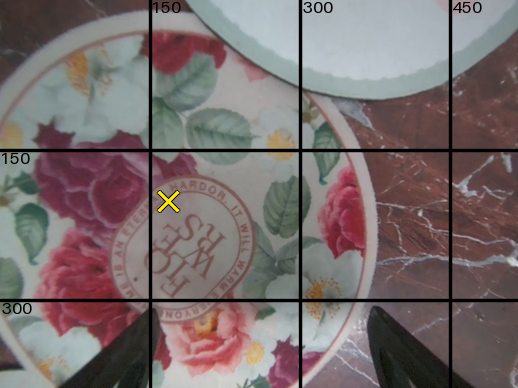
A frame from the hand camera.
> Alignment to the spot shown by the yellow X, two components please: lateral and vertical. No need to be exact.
4 centimeters to the left; 4 centimeters up
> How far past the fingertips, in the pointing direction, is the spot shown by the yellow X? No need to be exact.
2 centimeters
